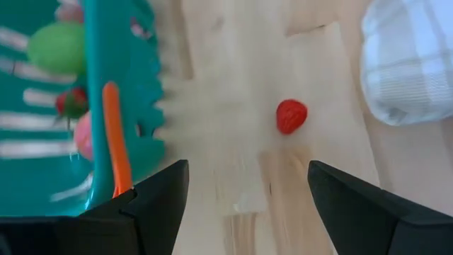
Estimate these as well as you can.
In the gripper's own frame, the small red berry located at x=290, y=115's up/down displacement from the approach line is 0.003 m up.
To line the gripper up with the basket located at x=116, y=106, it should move 0.077 m left and 0.022 m up.
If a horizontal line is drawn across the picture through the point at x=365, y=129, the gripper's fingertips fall below it.
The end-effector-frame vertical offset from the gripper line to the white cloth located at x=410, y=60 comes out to 0.048 m up.
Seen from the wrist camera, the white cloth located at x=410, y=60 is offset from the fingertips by 0.098 m right.
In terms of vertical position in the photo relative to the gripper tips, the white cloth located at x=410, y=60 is further up.
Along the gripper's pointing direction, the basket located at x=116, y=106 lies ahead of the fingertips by 0.036 m.
